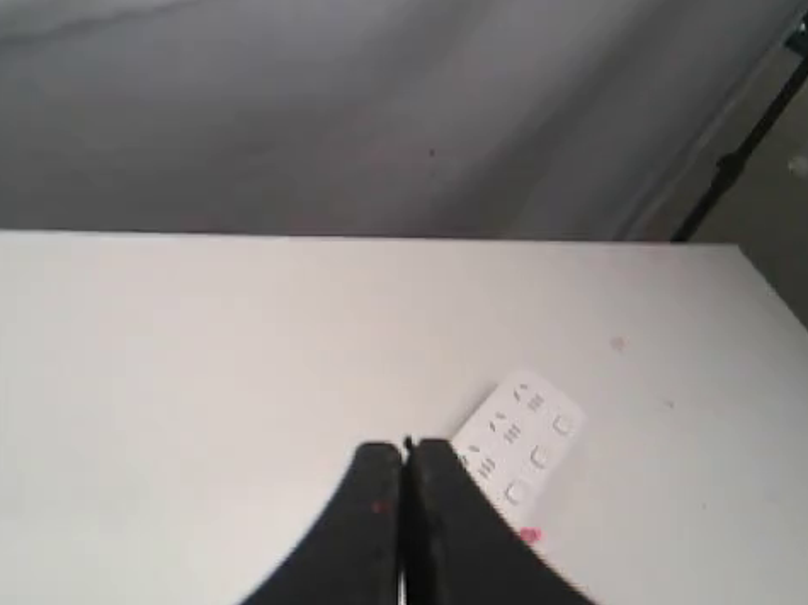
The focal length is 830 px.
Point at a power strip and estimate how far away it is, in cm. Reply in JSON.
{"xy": [529, 435], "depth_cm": 65.4}
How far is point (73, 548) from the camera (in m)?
0.49
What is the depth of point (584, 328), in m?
0.83
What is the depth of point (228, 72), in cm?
101.8
